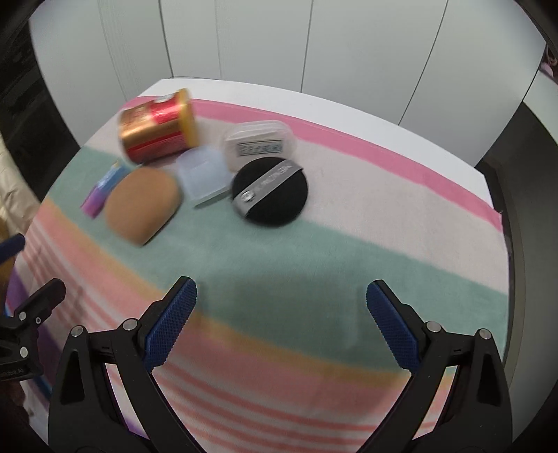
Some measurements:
Q: How far does the camera sit from the spot at pixel <328, 391>? Roughly is fine. Spell it out.
A: Four inches
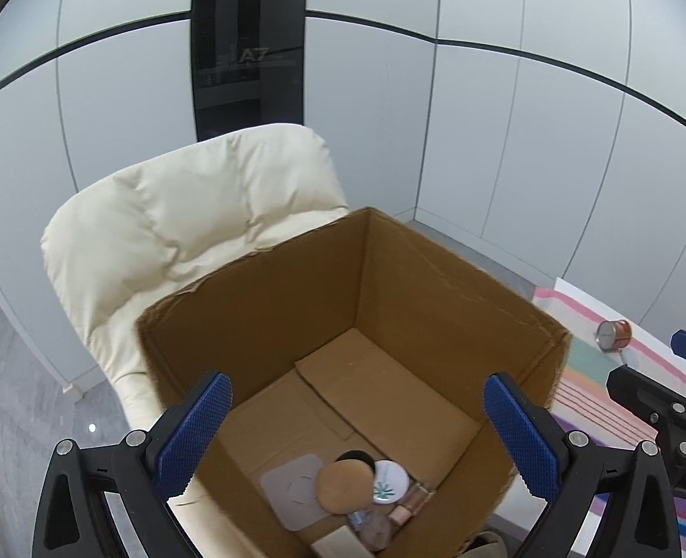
Q: How far does the camera sit from the spot at pixel <566, 375>? Roughly is fine. Spell it out.
A: Fourteen inches
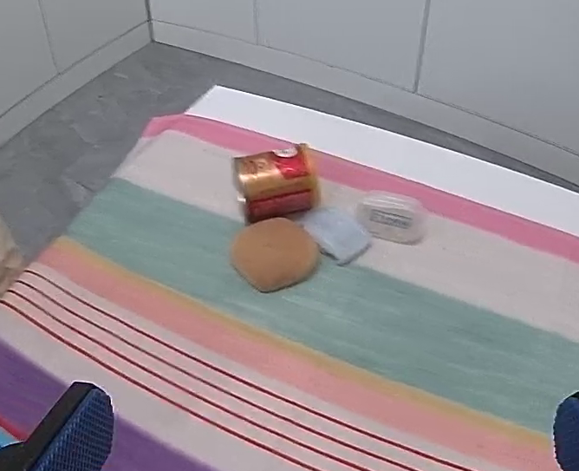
Q: How far does the camera sit from the spot at pixel <449, 395>? Roughly is fine. Spell it out.
A: Thirteen inches
